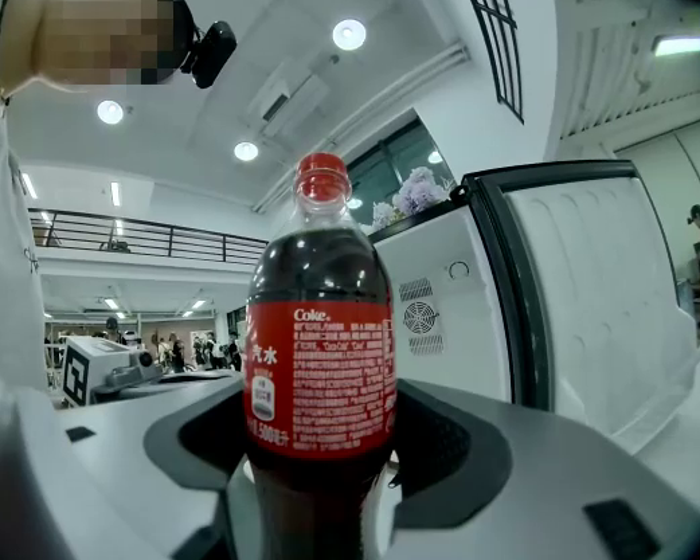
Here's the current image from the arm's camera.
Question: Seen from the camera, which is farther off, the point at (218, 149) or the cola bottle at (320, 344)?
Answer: The point at (218, 149), it's more distant.

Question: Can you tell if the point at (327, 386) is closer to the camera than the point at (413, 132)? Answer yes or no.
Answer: Yes

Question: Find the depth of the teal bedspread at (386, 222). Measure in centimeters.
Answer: No teal bedspread in view, so I can't say.

